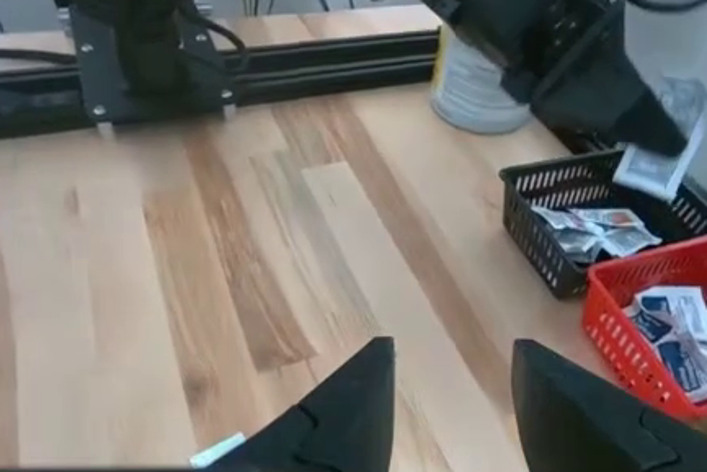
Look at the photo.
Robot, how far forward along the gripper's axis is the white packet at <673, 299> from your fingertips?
26.5 centimeters
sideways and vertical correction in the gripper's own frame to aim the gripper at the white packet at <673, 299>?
Right by 18.7 centimeters, then down by 10.5 centimeters
